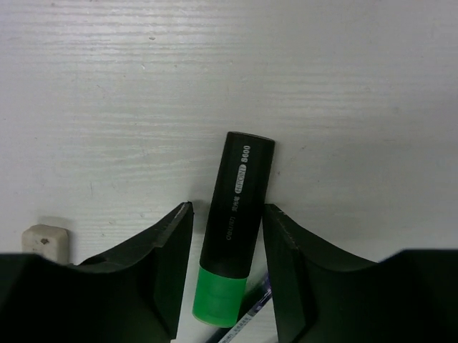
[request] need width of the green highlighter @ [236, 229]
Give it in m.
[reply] Roughly 0.026m.
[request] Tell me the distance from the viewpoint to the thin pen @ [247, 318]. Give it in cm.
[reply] Roughly 16.1cm.
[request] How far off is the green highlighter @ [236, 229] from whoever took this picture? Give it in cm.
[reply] Roughly 13.8cm.
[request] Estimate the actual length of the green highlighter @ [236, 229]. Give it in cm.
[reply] Roughly 10.1cm.
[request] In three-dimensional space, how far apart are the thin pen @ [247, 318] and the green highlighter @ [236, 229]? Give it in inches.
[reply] Roughly 2.4in.
